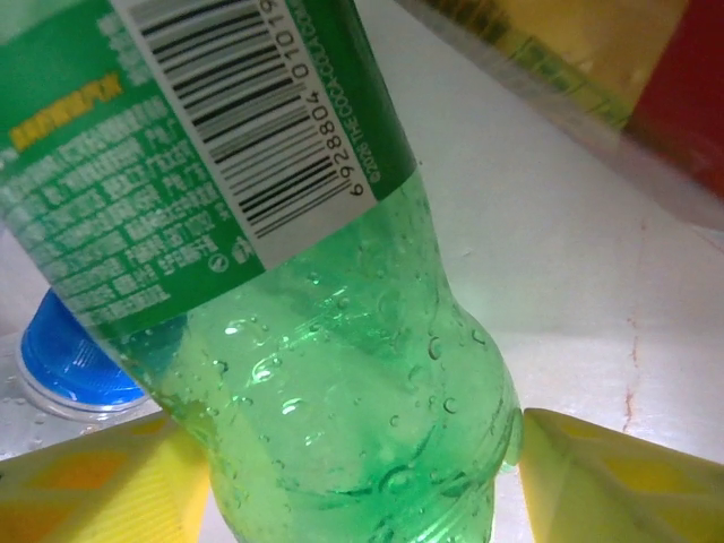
Of the surface at (622, 453) and the surface at (613, 199), the one sitting further away is the surface at (613, 199).
The estimated depth of the surface at (554, 367) from the camera is five inches.
The surface at (471, 161) appears at a camera distance of four inches.
The surface at (473, 154) has a depth from the camera of four inches.
Measured from the camera, the surface at (397, 72) is four inches away.
The direct distance between the surface at (471, 161) and the surface at (397, 72) works out to one inch.
